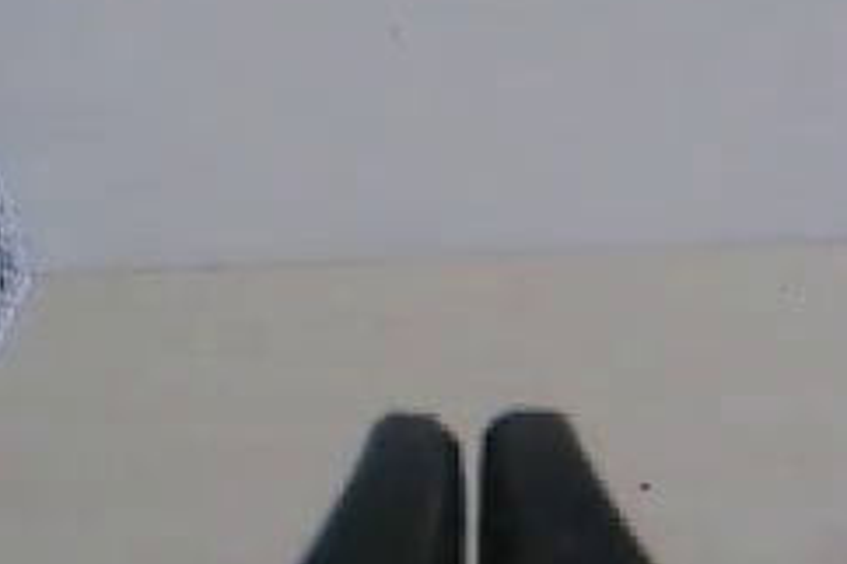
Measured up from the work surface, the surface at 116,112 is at 2.8 in.
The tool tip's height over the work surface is 9.4 in.
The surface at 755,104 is 2.6 in above the work surface.
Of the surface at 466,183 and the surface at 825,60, the surface at 825,60 is higher.
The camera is 12.1 in above the work surface.
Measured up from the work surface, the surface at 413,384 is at 0.0 in.
